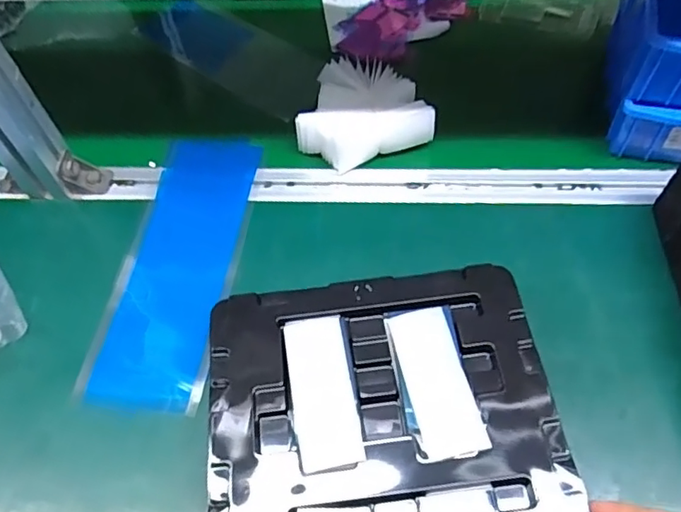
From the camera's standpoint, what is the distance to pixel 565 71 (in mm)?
650

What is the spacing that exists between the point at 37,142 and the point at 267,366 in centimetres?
29.0

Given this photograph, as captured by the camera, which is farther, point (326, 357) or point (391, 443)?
point (326, 357)

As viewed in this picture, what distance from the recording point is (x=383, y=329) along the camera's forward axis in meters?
0.39

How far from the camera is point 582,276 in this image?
442mm

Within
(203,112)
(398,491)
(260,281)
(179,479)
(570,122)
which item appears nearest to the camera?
(398,491)

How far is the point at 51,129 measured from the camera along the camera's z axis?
490mm

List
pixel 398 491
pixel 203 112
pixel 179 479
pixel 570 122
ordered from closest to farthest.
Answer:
pixel 398 491, pixel 179 479, pixel 570 122, pixel 203 112

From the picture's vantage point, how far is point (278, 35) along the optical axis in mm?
653

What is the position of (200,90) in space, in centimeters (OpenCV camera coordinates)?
(-19.9, -23.4, 79.7)

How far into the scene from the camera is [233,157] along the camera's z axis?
1.780ft

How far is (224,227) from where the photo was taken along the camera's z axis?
0.49m

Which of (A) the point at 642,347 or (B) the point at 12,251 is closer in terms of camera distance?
(A) the point at 642,347

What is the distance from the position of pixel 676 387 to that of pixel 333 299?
25.3 cm

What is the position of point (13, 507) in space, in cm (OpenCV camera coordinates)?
(-22.1, 16.9, 37.9)

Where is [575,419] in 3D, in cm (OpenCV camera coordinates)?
(16.3, 11.3, 39.1)

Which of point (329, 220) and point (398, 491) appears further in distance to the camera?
point (329, 220)

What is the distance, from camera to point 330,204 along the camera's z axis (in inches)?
20.30

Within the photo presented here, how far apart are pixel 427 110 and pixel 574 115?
10.19 inches

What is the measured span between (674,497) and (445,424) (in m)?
0.16

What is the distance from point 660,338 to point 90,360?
0.43 meters

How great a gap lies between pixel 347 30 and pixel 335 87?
0.15 m

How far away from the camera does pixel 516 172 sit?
527 millimetres
